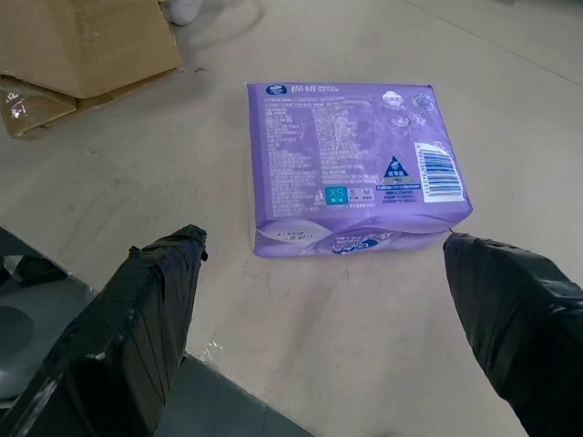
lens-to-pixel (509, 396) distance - 2.8 inches.
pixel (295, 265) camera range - 7.9 inches.
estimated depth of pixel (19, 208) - 8.1 inches.
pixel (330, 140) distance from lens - 7.4 inches.
